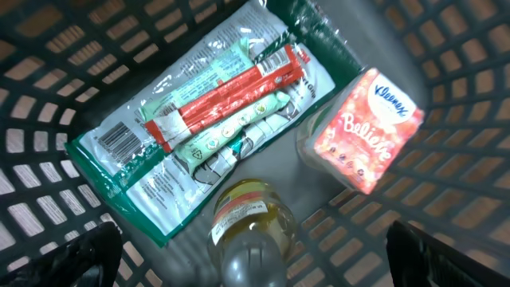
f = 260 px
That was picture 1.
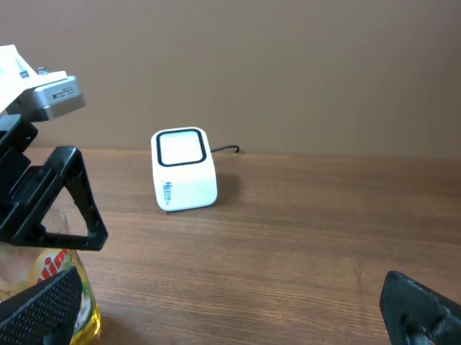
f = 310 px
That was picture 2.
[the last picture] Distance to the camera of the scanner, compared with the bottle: farther.
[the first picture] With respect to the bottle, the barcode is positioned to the left in the frame.
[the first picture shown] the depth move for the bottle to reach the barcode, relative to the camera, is farther
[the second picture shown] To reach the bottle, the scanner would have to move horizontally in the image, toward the left.
